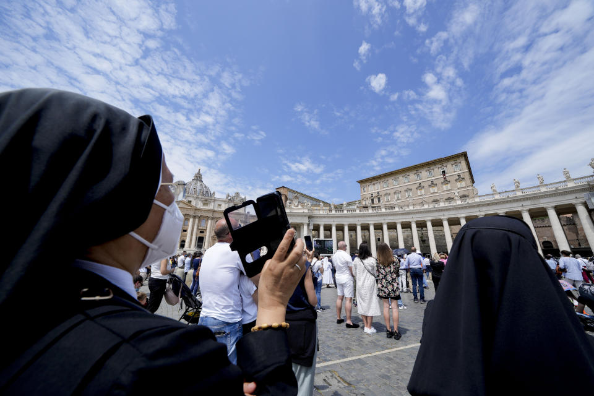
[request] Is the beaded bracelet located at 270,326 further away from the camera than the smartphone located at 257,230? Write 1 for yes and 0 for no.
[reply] 0
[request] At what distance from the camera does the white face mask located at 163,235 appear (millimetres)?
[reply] 476 millimetres
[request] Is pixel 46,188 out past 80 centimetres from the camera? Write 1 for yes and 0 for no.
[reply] 0
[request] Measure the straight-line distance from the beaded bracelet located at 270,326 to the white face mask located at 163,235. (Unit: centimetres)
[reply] 23.6 centimetres
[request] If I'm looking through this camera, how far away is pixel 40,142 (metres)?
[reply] 0.319 metres
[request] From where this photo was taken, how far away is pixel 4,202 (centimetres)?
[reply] 29.2 centimetres
